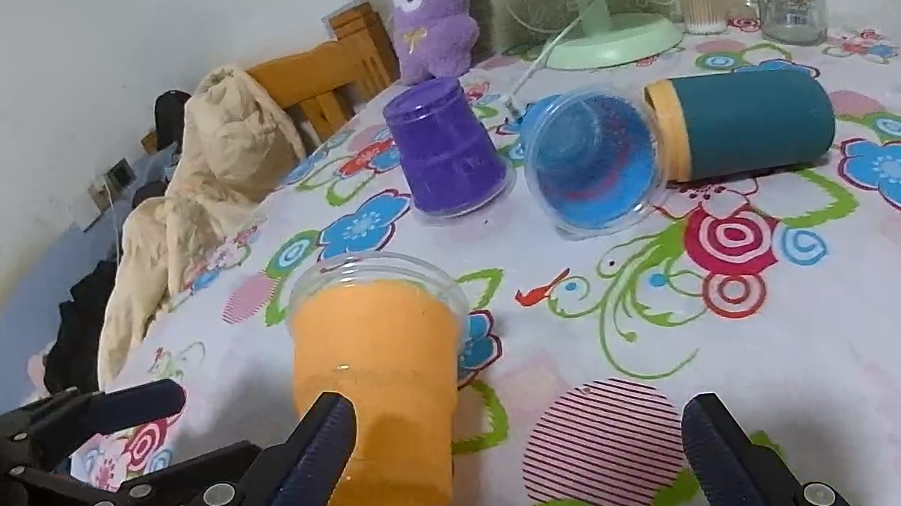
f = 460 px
If a sonar at the camera pinged, whose echo would come back last, the orange cup at pixel (377, 324) or the purple cup at pixel (452, 166)? Format: JSON
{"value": "the purple cup"}
If the arm drove the camera straight at either of the orange cup at pixel (377, 324) or the purple cup at pixel (452, 166) at the same speed, which would leave less time to stop before impact? Format: JSON
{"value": "the orange cup"}
